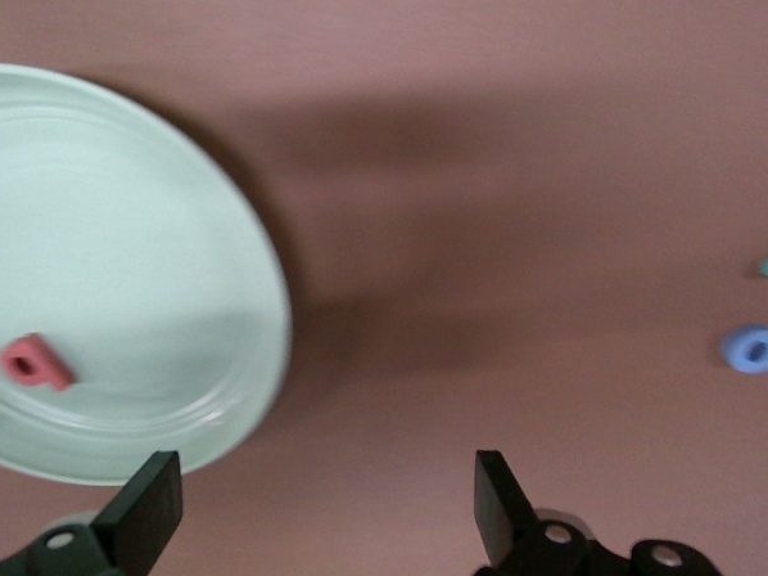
In the image from the wrist camera, what shift lines the gripper up on the green plate at (114, 216)? Reply in plain English. -> The offset is 9.8 cm to the left and 8.2 cm up.
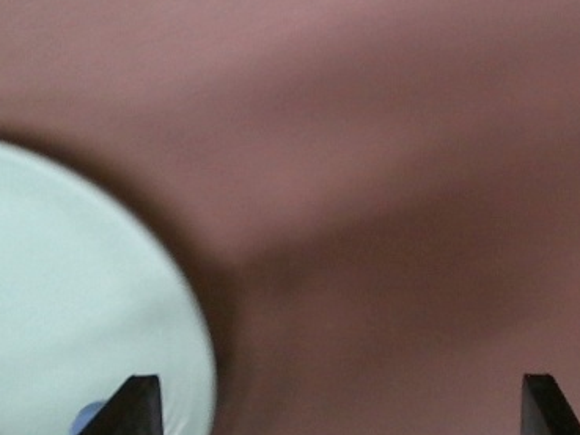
In the image from the wrist camera, what shift lines the gripper up on the green plate at (32, 245)? Reply in plain English. -> The offset is 13.1 cm to the left and 2.0 cm up.
